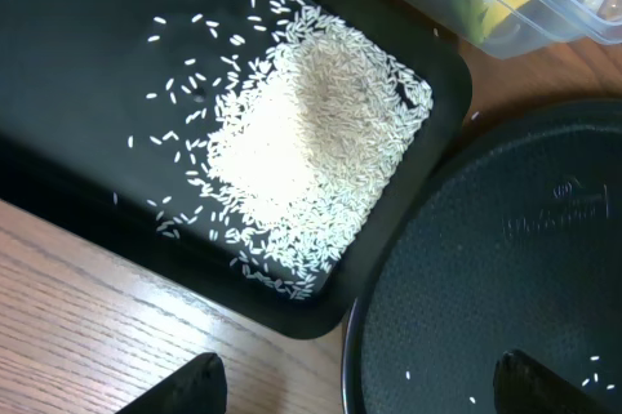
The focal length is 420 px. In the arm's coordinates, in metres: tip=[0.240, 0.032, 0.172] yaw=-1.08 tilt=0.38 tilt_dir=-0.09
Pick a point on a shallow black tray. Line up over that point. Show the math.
Shallow black tray: pixel (53, 70)
Where the gripper would land: (300, 237)
Error right in the image ≈ -0.135 m
Error up in the image ≈ 0.097 m
Image right, in the arm's axes = (cos(yaw), sin(yaw)) = (cos(-1.08), sin(-1.08)) = (0.471, -0.882)
Image up, in the arm's axes = (-sin(yaw), cos(yaw)) = (0.882, 0.471)
Move = error right × image right + error up × image up = -0.135 × (0.471, -0.882) + 0.097 × (0.882, 0.471) = (0.022, 0.165) m
New position = tip + move = (0.240, 0.032) + (0.022, 0.165) = (0.262, 0.197) m
Length of the move = √(0.022² + 0.165²) = 0.166 m
Lined up already (within 0.02 m)? 0.166 ≥ 0.02, so no
